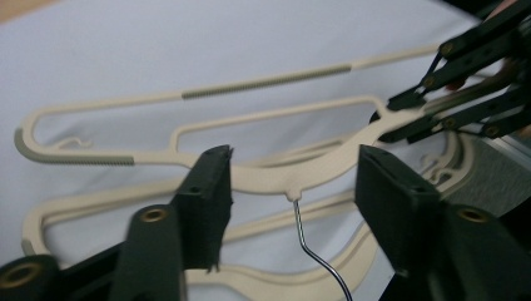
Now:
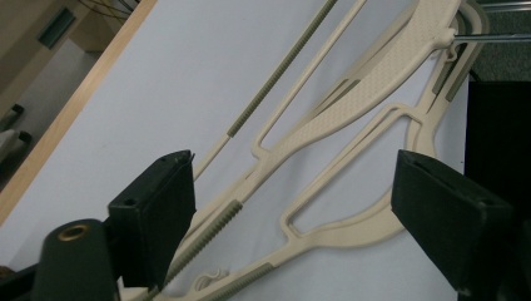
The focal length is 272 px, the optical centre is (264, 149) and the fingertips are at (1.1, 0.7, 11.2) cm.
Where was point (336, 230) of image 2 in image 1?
[253, 280]
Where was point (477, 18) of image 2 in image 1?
[471, 158]
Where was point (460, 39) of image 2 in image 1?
[446, 170]
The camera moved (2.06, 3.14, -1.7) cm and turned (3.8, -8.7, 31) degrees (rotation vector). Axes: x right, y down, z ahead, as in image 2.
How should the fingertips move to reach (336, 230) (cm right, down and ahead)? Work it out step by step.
Match in image 1: (253, 280)
Lens distortion: small
Corrected for the turn = (253, 280) rotated by (-3.8, 8.7, -31) degrees = (371, 281)
Disparity in y = 281 − 230 = 51 px
Pixels from centre = 281 − 149 = 132 px
Depth = (focal length × move down − pixels from centre × move ahead) ÷ disparity = (272 × 3.14 − 132 × (-1.7)) ÷ 51 = (854.08 − (-224.4)) ÷ 51 = 1078.48 ÷ 51 = 21.1 cm
Right of the camera = (x − centre x) × depth ÷ focal length = (336 − 264) × 21.1 ÷ 272 = 5.6 cm
Down from the camera = (y − centre y) × depth ÷ focal length = (230 − 149) × 21.1 ÷ 272 = 6.3 cm
From the fingertips = (right, down, depth) − fingertips = (5.6, 6.3, 21.1) − (1.1, 0.7, 11.2) = (4.5, 5.6, 9.9) cm
Between the fingers? no
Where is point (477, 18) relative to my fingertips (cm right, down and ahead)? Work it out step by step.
Match in image 1: (471, 158)
Lens distortion: small
Corrected for the turn = (471, 158) rotated by (-3.8, 8.7, -31) degrees = (516, 44)
Disparity in x = 516 − 477 = 39 px
Pixels from centre = 516 − 264 = 252 px
Depth = (focal length × move right − pixels from centre × move ahead) ÷ disparity = (272 × 2.06 − 252 × (-1.7)) ÷ 39 = (560.32 − (-428.4)) ÷ 39 = 988.72 ÷ 39 = 25.4 cm
Right of the camera ≈ 20.2 cm
Down from the camera ≈ -12.4 cm
From the fingertips = (right, down, depth) − fingertips = (20.2, -12.4, 25.4) − (1.1, 0.7, 11.2) = (19.1, -13.1, 14.2) cm
Between the fingers? no
